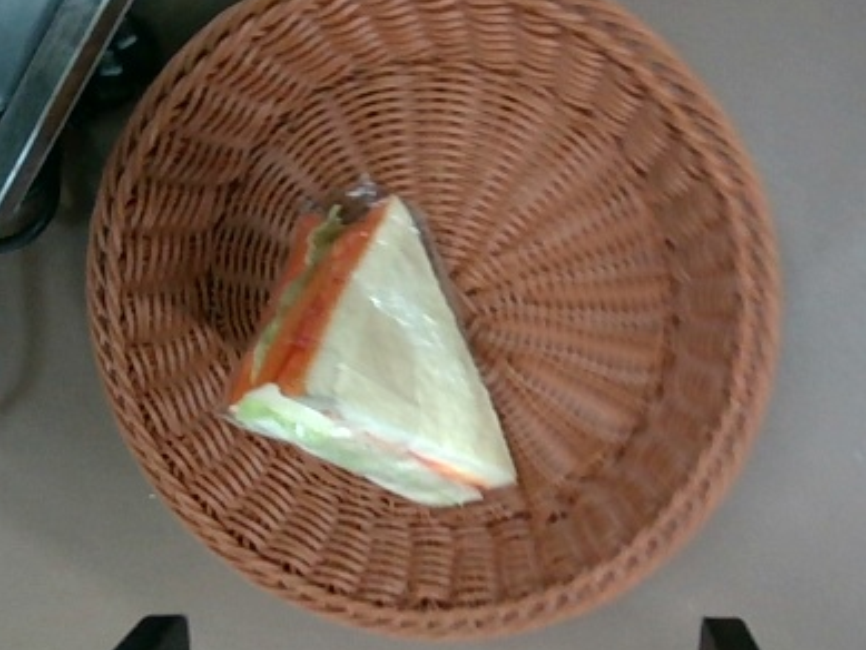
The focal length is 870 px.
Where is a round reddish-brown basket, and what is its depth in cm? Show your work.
Position in the image: (586, 192)
Edges: (90, 292), (778, 292)
Apparent span = 778 - 90 = 688 px
Actual span: about 28.8 cm
Depth = focal length * actual span / apparent span = 870 * 28.8 / 688 = 36.4 cm
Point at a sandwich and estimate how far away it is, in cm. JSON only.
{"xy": [359, 375], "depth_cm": 30.7}
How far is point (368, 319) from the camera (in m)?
0.32
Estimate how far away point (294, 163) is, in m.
0.39
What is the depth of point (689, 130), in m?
0.33
